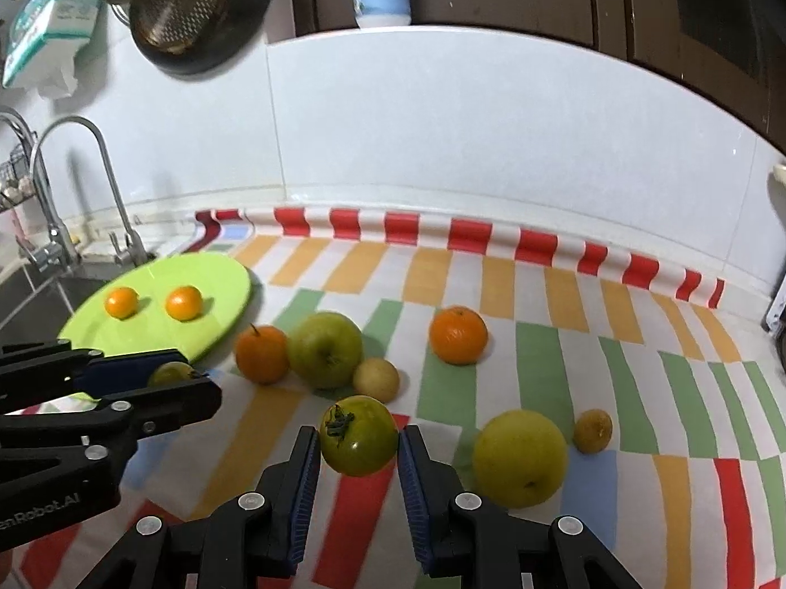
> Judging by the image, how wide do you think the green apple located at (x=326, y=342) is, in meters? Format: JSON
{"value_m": 0.046}
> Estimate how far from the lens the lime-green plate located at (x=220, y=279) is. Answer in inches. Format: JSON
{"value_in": 12.8}
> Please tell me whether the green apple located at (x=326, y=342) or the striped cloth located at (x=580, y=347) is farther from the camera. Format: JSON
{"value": "striped cloth"}
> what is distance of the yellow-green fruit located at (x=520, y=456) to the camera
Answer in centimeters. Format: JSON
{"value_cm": 13.6}
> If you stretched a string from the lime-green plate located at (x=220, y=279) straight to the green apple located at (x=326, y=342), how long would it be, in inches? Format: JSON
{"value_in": 7.2}
